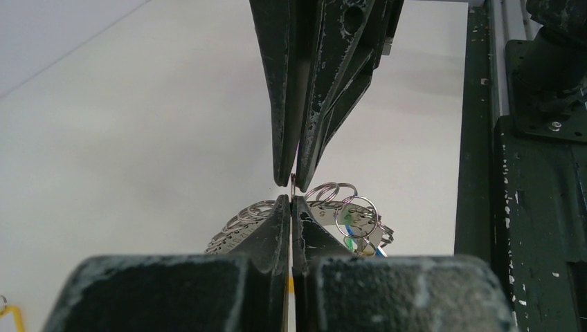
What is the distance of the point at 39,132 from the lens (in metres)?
0.424

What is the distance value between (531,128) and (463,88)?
0.108m

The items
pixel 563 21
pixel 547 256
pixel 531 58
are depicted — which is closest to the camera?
pixel 547 256

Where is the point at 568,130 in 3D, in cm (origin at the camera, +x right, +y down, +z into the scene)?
(28.8, -4.0, 31.2)

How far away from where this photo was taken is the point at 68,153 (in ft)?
1.269

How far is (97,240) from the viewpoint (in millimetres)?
297

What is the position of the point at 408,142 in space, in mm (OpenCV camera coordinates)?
(127, -30, 337)

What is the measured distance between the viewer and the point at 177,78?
1.559 feet

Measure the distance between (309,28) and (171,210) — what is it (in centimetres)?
25.2

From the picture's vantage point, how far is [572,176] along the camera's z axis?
0.282m

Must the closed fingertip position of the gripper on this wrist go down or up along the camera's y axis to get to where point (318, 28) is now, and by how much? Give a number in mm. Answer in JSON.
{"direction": "up", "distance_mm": 72}

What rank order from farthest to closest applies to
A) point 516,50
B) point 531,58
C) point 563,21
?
point 516,50 → point 531,58 → point 563,21

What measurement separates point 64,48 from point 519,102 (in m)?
0.754

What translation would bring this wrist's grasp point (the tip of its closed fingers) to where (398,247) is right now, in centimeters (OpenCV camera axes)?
(9.1, 5.2, 11.0)

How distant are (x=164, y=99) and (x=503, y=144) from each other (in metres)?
0.442

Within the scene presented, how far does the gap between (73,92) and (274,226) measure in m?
0.542

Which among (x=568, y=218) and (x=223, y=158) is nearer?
(x=568, y=218)

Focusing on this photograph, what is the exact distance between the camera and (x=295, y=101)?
5.29 inches

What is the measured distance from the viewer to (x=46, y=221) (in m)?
0.320

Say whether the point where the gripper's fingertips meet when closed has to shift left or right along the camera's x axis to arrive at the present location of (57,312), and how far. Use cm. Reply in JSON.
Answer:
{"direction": "left", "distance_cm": 2.3}

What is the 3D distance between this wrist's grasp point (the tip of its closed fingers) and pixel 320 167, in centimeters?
18.0

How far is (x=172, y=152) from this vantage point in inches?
14.48

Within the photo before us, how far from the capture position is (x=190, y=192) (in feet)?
1.063

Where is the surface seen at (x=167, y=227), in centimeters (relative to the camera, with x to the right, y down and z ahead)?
(-12.8, 5.9, 29.8)

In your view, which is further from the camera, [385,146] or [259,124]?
[259,124]

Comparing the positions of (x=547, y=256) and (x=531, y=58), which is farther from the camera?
(x=531, y=58)

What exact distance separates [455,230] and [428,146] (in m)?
0.101
